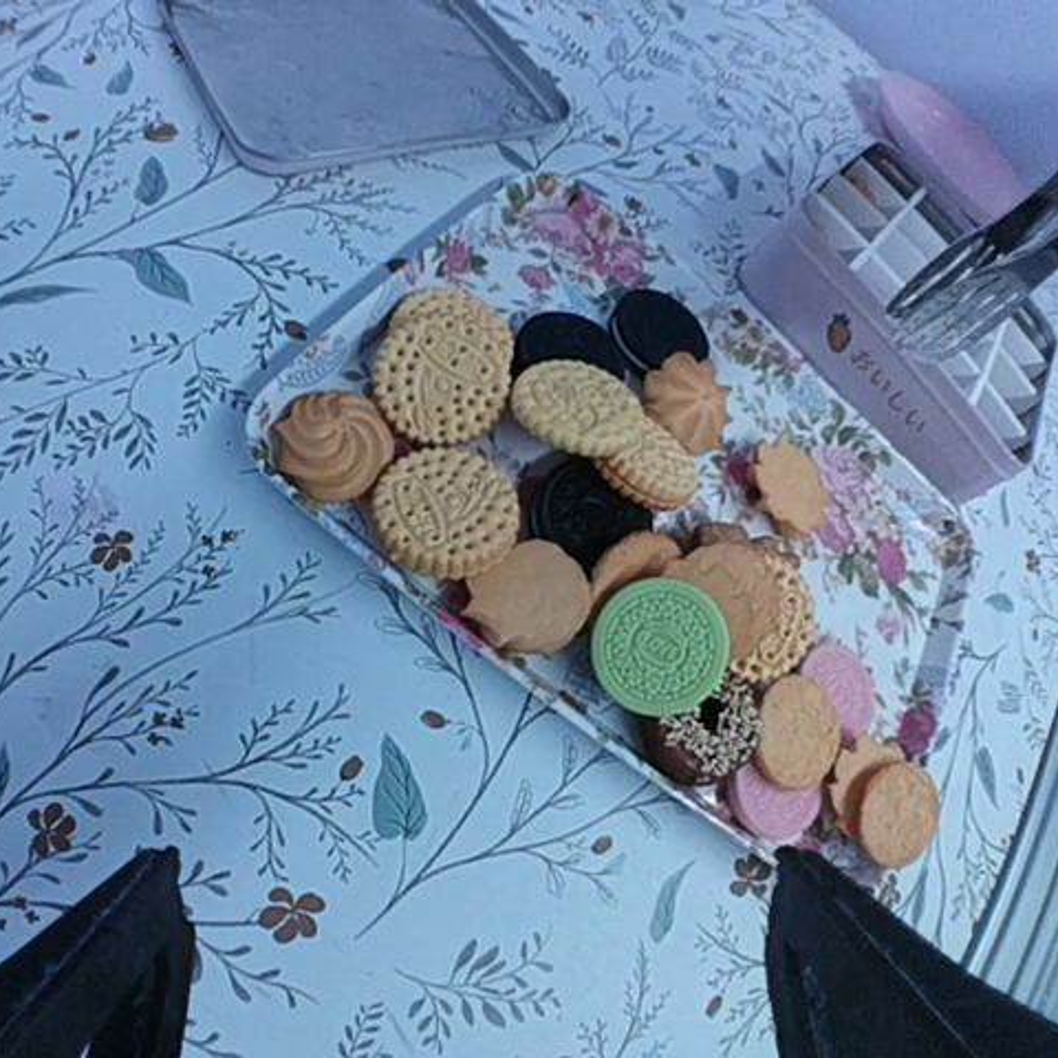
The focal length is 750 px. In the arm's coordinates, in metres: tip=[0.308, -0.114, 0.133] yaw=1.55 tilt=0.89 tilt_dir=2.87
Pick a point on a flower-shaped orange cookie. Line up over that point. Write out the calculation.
Flower-shaped orange cookie: at (686, 397)
Spot straight below the gripper: (347, 857)
Error right in the picture ≈ 0.122 m
Error up in the picture ≈ 0.173 m
Picture right, in the arm's axes = (cos(yaw), sin(yaw)) = (cos(1.55), sin(1.55)) = (0.021, 1.000)
Picture up, in the arm's axes = (-sin(yaw), cos(yaw)) = (-1.000, 0.021)
Move = error right * picture right + error up * picture up = 0.122 * (0.021, 1.000) + 0.173 * (-1.000, 0.021) = (-0.170, 0.126) m
New position = tip + move = (0.308, -0.114) + (-0.170, 0.126) = (0.138, 0.012) m
Distance to move = sqrt((-0.170)^2 + 0.126^2) = 0.212 m
Lined up before moving (within 0.02 m)? 0.212 >= 0.02, so no
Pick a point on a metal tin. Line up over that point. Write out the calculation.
Metal tin: at (309, 82)
Spot straight below the gripper: (347, 857)
Error right in the picture ≈ -0.050 m
Error up in the picture ≈ 0.344 m
Picture right, in the arm's axes = (cos(yaw), sin(yaw)) = (cos(1.55), sin(1.55)) = (0.021, 1.000)
Picture up, in the arm's axes = (-sin(yaw), cos(yaw)) = (-1.000, 0.021)
Move = error right * picture right + error up * picture up = -0.050 * (0.021, 1.000) + 0.344 * (-1.000, 0.021) = (-0.345, -0.043) m
New position = tip + move = (0.308, -0.114) + (-0.345, -0.043) = (-0.037, -0.157) m
Distance to move = sqrt((-0.345)^2 + (-0.043)^2) = 0.348 m
Lined up before moving (within 0.02 m)? 0.348 >= 0.02, so no
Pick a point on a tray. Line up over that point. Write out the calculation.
Tray: at (543, 243)
Spot straight below the gripper: (347, 857)
Error right in the picture ≈ 0.071 m
Error up in the picture ≈ 0.257 m
Picture right, in the arm's axes = (cos(yaw), sin(yaw)) = (cos(1.55), sin(1.55)) = (0.021, 1.000)
Picture up, in the arm's axes = (-sin(yaw), cos(yaw)) = (-1.000, 0.021)
Move = error right * picture right + error up * picture up = 0.071 * (0.021, 1.000) + 0.257 * (-1.000, 0.021) = (-0.256, 0.076) m
New position = tip + move = (0.308, -0.114) + (-0.256, 0.076) = (0.052, -0.038) m
Distance to move = sqrt((-0.256)^2 + 0.076^2) = 0.267 m
Lined up before moving (within 0.02 m)? 0.267 >= 0.02, so no
